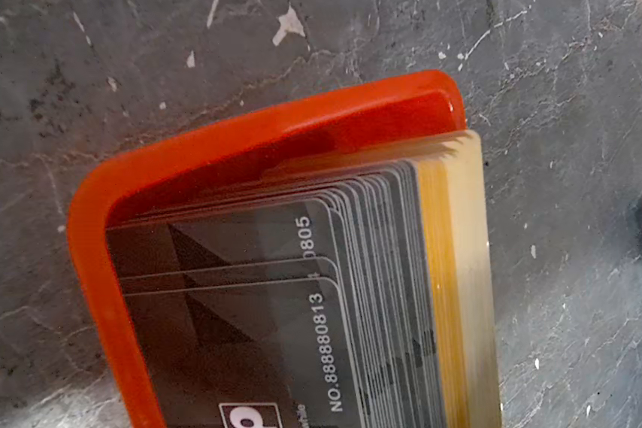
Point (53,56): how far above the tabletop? roughly 0.0 inches
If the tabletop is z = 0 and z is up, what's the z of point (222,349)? roughly 0.9 inches
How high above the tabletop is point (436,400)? roughly 1.8 inches
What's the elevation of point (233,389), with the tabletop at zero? roughly 0.9 inches
